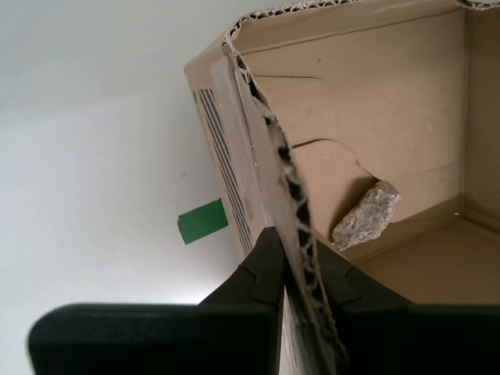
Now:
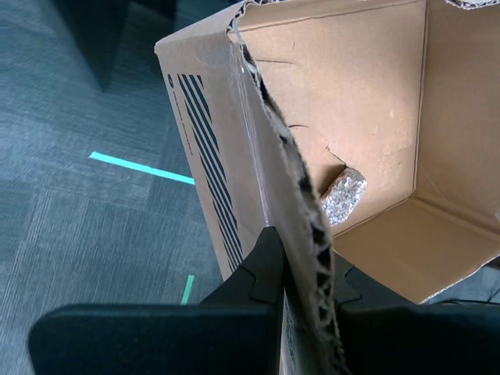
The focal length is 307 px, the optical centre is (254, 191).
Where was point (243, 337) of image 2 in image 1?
on the gripper
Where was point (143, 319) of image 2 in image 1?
on the gripper
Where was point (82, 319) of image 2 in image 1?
on the gripper
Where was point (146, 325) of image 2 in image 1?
on the gripper
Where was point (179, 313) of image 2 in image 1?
on the gripper
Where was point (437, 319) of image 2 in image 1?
on the gripper
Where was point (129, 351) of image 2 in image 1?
on the gripper
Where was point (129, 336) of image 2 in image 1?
on the gripper
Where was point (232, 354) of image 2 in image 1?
on the gripper
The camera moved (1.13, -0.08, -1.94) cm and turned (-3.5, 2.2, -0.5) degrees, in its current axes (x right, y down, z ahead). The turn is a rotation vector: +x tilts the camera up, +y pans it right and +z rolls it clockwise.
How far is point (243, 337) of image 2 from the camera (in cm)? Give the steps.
Same point in image 1: it moves with the camera, so can't triangulate
Depth ≈ 3.4 cm
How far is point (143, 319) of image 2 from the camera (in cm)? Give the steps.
Same point in image 1: it moves with the camera, so can't triangulate
Depth ≈ 3.3 cm
